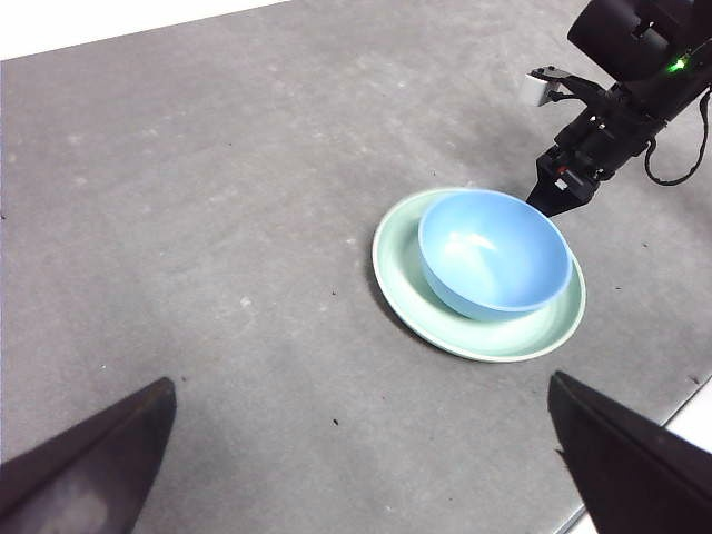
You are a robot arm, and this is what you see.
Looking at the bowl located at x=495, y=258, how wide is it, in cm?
Side to side, the width of the bowl located at x=495, y=258 is about 14 cm.
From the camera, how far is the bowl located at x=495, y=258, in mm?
The bowl located at x=495, y=258 appears at a camera distance of 506 mm.
